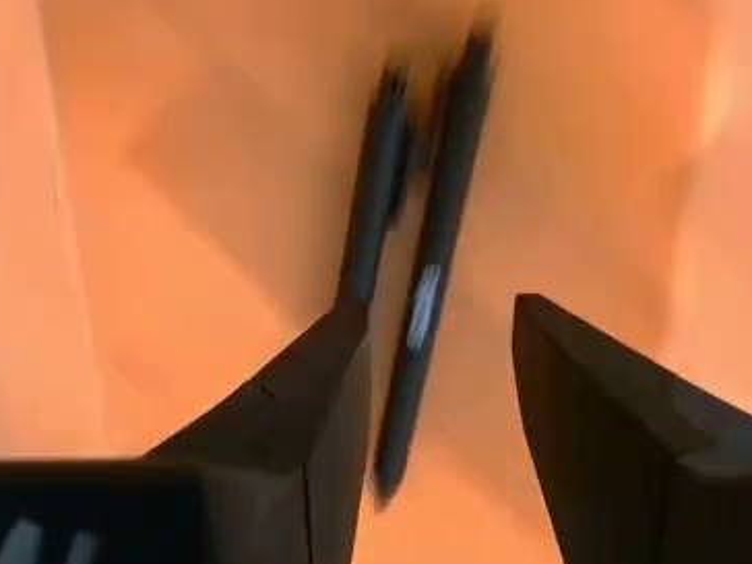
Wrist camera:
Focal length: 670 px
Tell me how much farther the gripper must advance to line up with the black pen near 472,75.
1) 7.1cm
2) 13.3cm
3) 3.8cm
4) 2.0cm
1
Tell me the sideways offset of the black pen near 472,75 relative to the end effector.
right 1.1cm
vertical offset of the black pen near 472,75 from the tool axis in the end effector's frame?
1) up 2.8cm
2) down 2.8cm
1
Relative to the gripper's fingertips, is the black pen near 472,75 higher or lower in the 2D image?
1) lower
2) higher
2
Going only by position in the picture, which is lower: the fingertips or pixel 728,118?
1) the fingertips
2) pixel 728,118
1
